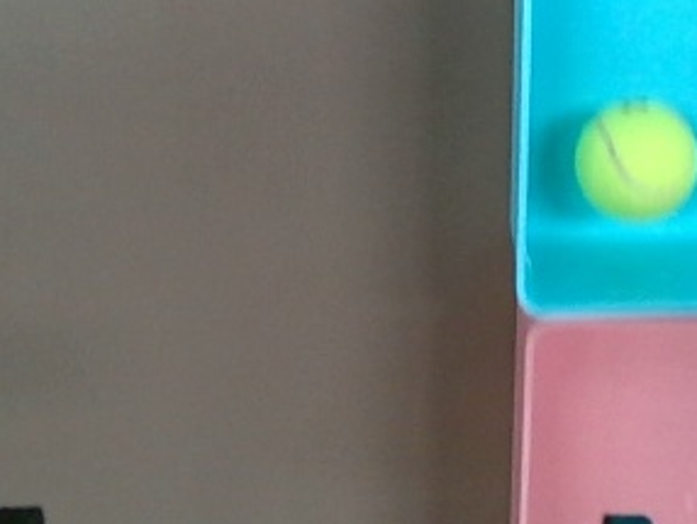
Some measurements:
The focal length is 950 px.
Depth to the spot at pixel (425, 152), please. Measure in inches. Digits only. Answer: 21.4
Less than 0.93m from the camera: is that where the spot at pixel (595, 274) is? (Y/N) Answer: Y
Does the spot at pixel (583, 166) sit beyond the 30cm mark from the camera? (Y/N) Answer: Y
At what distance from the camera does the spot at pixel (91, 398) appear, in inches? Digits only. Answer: 23.6
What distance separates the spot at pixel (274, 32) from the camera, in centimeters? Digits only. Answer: 52.6
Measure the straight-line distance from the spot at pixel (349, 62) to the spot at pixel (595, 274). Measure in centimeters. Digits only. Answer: 18.0
